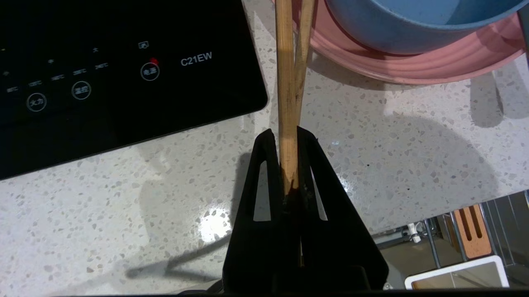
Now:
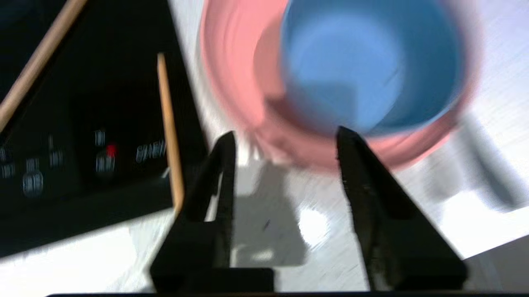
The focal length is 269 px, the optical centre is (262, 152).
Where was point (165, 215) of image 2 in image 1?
[209, 130]
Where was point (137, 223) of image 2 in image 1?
[181, 138]
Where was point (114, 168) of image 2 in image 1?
[158, 81]
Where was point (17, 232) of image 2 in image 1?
[69, 141]
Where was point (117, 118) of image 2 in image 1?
[160, 30]
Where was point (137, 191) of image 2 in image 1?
[181, 105]
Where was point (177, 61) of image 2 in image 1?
out of view
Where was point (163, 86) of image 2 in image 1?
out of view
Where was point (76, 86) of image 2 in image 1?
out of view
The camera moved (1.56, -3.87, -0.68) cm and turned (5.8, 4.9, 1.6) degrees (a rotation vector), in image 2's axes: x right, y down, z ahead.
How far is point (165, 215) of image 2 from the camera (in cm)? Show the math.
In image 1: (209, 130)
Lens distortion: small
Corrected for the turn = (209, 130) rotated by (-5.8, -4.9, -1.6) degrees = (185, 159)
Disparity in y = 159 − 215 = -56 px
Pixels from centre = 159 − 152 = 7 px
Depth = (focal length × move down − pixels from centre × move ahead) / disparity = (269 × (-3.87) − 7 × (-0.68)) / (-56) = (-1041.03 − (-4.76)) / (-56) = -1036.27 / (-56) = 18.5 cm
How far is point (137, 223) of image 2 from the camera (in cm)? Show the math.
In image 1: (181, 138)
Lens distortion: small
Corrected for the turn = (181, 138) rotated by (-5.8, -4.9, -1.6) degrees = (155, 168)
Disparity in y = 168 − 223 = -55 px
Pixels from centre = 168 − 152 = 16 px
Depth = (focal length × move down − pixels from centre × move ahead) / disparity = (269 × (-3.87) − 16 × (-0.68)) / (-55) = (-1041.03 − (-10.88)) / (-55) = -1030.15 / (-55) = 18.7 cm
